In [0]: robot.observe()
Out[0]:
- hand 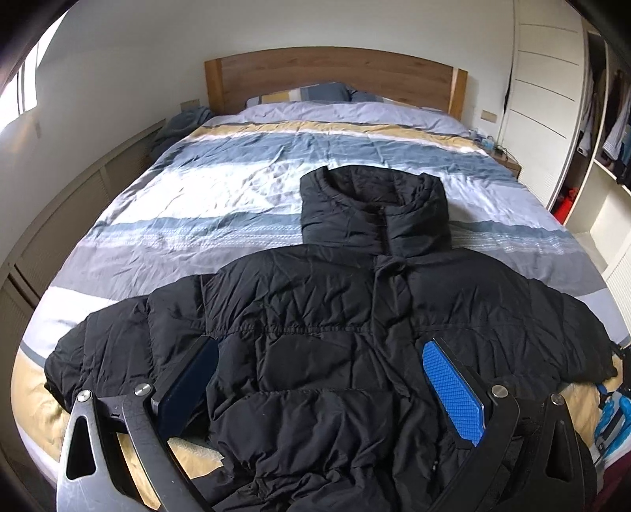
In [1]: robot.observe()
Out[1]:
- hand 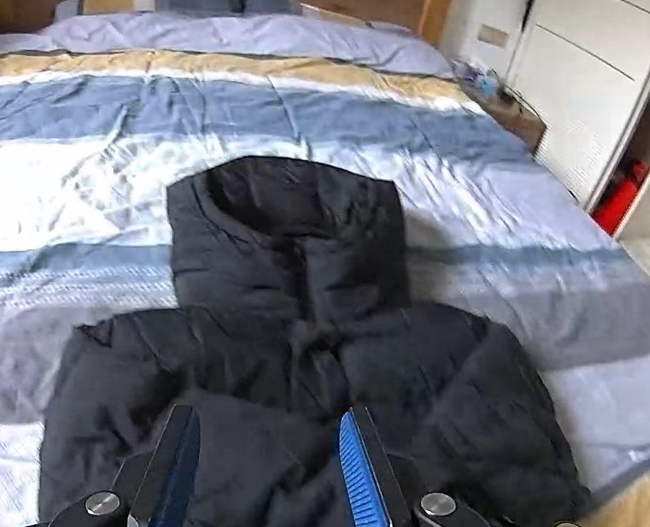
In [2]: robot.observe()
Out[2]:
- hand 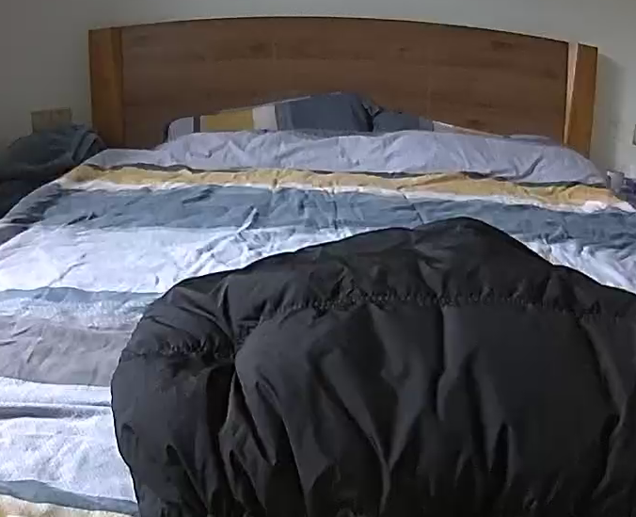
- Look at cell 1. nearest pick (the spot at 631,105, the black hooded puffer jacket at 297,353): black hooded puffer jacket at 297,353
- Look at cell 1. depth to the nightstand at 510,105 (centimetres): 186.6
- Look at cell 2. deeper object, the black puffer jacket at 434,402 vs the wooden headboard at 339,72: wooden headboard
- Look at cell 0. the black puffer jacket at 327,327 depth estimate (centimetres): 30.4
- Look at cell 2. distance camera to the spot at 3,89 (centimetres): 197.8
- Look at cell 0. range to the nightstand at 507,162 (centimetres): 128.2
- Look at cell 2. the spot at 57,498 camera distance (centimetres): 38.9
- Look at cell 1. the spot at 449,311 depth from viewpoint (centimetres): 51.6
